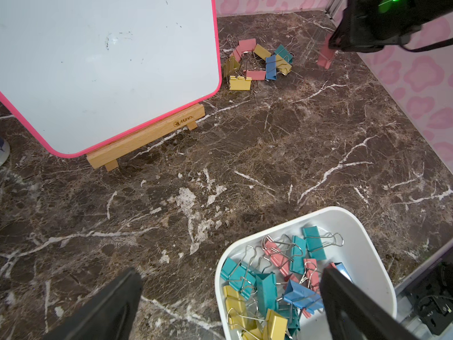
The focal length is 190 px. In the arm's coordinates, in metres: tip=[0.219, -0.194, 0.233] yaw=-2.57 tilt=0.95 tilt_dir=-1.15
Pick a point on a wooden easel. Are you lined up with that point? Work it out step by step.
Wooden easel: pixel (147, 138)
Spot straight below the gripper: (202, 273)
Error right in the image ≈ -0.099 m
Error up in the image ≈ 0.177 m
Image right, in the arm's axes = (cos(yaw), sin(yaw)) = (cos(-2.57), sin(-2.57)) = (-0.841, -0.541)
Image up, in the arm's axes = (-sin(yaw), cos(yaw)) = (0.541, -0.841)
Move = error right × image right + error up × image up = -0.099 × (-0.841, -0.541) + 0.177 × (0.541, -0.841) = (0.179, -0.095) m
Goal = tip + move = (0.219, -0.194) + (0.179, -0.095) = (0.398, -0.289) m
Length of the move = √(0.179² + (-0.095)²) = 0.203 m
Lined up (within 0.02 m)? 0.203 ≥ 0.02, so no
